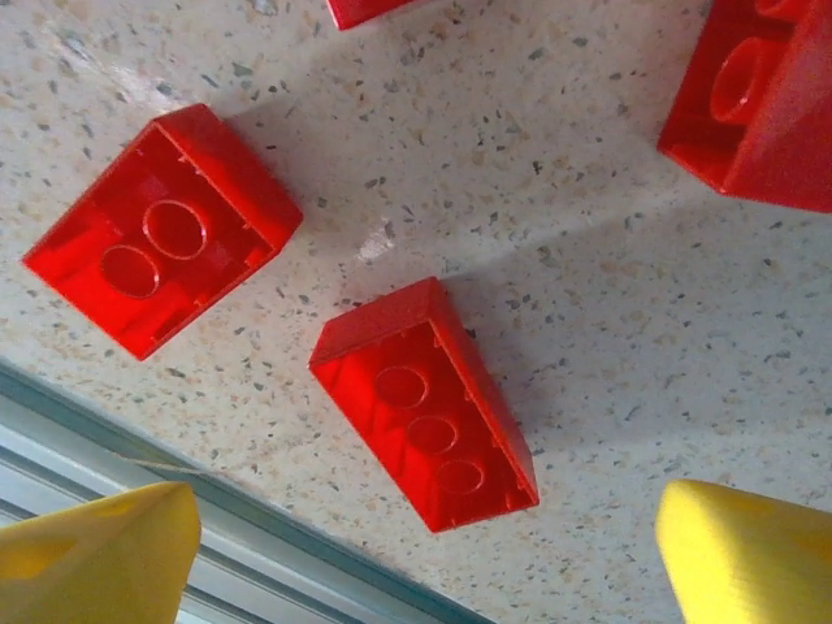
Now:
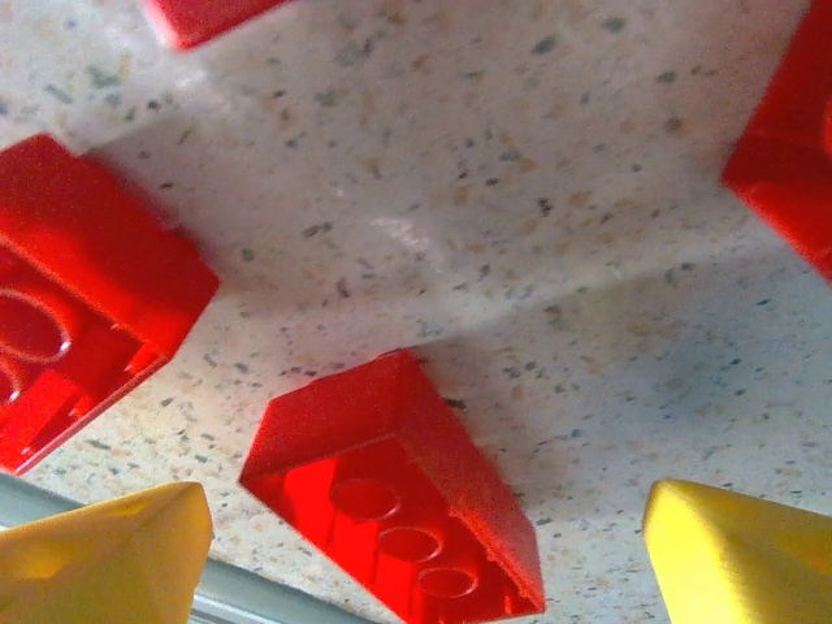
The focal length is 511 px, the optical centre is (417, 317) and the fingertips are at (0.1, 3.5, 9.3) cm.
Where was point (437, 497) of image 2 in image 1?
[457, 382]
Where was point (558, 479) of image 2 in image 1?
[549, 408]
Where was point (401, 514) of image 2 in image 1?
[427, 402]
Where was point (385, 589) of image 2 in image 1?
[409, 484]
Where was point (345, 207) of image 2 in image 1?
[396, 165]
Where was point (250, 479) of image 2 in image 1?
[315, 363]
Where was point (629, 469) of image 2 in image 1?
[606, 398]
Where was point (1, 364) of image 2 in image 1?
[151, 262]
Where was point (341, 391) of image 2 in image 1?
[384, 307]
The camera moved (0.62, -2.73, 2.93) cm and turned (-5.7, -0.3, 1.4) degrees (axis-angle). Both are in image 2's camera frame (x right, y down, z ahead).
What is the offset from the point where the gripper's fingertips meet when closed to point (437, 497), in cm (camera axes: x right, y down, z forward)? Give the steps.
Match in image 1: (457, 382)
Lens distortion: small
Without the rotation = (457, 382) rotated by (5.7, 0.3, -1.4) degrees = (460, 330)
Disparity in y = 330 − 497 = -167 px
Pixels from centre = 330 − 317 = 13 px
Depth = (focal length × move down − pixels from centre × move ahead) / disparity = (511 × (-2.73) − 13 × 2.93) / (-167) = (-1395.03 − 38.09) / (-167) = -1433.12 / (-167) = 8.6 cm
Right of the camera = (x − centre x) × depth / focal length = (437 − 417) × 8.6 / 511 = 0.3 cm
Down from the camera = (y − centre y) × depth / focal length = (497 − 317) × 8.6 / 511 = 3.0 cm
Offset = (right, down, depth) − fingertips = (0.3, 3.0, 8.6) − (0.1, 3.5, 9.3) = (0.2, -0.5, -0.7) cm
Would the fingertips close on that exact spot? yes
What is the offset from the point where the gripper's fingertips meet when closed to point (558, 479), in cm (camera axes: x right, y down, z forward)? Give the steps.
Match in image 1: (549, 408)
Lens distortion: small
Without the rotation = (549, 408) rotated by (5.7, 0.3, -1.4) degrees = (552, 353)
Disparity in y = 353 − 479 = -126 px
Pixels from centre = 353 − 317 = 36 px
Depth = (focal length × move down − pixels from centre × move ahead) / disparity = (511 × (-2.73) − 36 × 2.93) / (-126) = (-1395.03 − 105.48) / (-126) = -1500.51 / (-126) = 11.9 cm
Right of the camera = (x − centre x) × depth / focal length = (558 − 417) × 11.9 / 511 = 3.3 cm
Down from the camera = (y − centre y) × depth / focal length = (479 − 317) × 11.9 / 511 = 3.8 cm
Offset = (right, down, depth) − fingertips = (3.3, 3.8, 11.9) − (0.1, 3.5, 9.3) = (3.2, 0.3, 2.6) cm
Would the fingertips close on that exact spot? no
